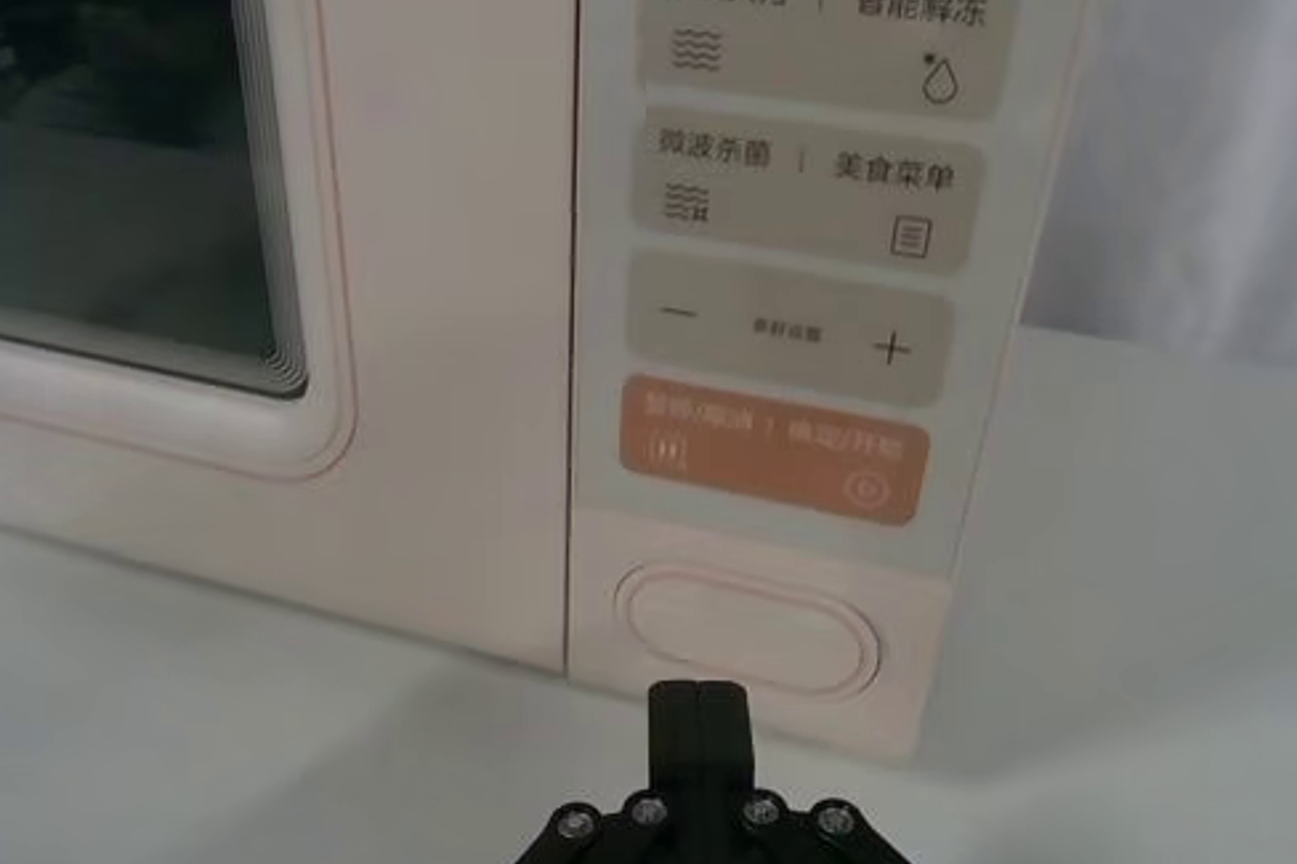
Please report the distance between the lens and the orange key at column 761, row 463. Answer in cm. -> 20 centimeters from the camera.
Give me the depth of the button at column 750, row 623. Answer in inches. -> Looks like 9 inches.
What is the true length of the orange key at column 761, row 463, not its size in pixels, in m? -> Roughly 0.06 meters at its longest.
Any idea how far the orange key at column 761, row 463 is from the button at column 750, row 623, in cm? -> About 4 centimeters, straight-line.
